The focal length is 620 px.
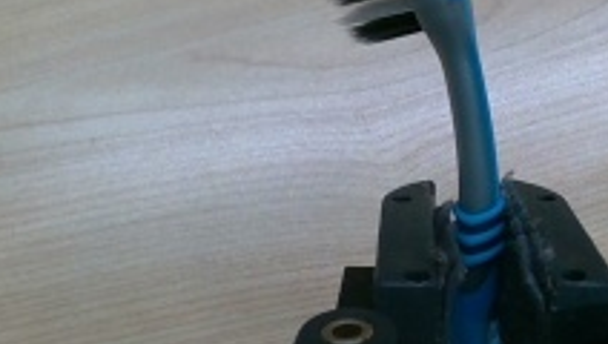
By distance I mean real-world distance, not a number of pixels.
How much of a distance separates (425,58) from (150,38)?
84 mm

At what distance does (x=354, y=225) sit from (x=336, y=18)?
0.216 feet

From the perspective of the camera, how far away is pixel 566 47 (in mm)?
189

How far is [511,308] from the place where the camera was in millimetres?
88

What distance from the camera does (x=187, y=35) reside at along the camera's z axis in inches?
7.90

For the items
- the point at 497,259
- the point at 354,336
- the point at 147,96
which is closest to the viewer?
the point at 354,336

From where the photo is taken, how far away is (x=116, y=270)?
0.183m

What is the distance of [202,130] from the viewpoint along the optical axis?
0.192m

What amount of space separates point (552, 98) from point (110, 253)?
13.8 cm

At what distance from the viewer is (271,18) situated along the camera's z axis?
20.0 cm

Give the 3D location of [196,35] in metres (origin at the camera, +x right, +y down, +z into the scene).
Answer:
(-0.032, -0.041, 0.200)

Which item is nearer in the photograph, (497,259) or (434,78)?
(497,259)

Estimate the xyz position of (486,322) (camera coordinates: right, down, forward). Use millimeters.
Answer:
(30, 25, 100)

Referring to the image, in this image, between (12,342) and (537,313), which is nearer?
(537,313)

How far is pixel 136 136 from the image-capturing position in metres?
0.193

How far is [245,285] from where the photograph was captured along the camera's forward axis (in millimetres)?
178

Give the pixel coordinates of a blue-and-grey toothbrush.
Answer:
(466, 141)

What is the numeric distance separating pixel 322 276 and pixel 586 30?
11.4 centimetres
